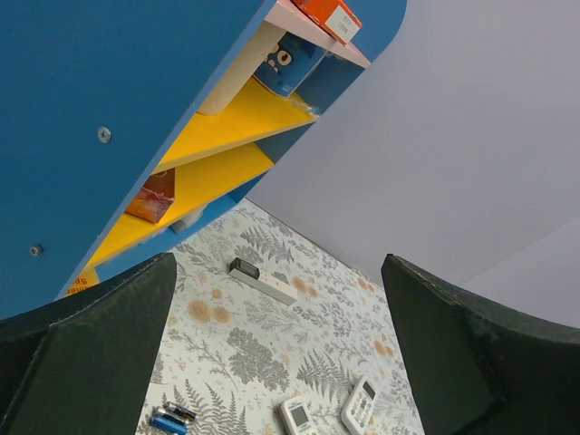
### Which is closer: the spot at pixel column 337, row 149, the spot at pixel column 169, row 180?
The spot at pixel column 169, row 180

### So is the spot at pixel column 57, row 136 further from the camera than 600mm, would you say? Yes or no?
No

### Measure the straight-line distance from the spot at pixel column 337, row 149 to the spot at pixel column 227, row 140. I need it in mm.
About 521mm

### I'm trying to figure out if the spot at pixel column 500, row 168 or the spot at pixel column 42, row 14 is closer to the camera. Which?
The spot at pixel column 42, row 14

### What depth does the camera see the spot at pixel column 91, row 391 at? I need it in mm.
About 87mm

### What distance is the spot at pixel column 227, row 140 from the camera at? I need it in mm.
About 343mm

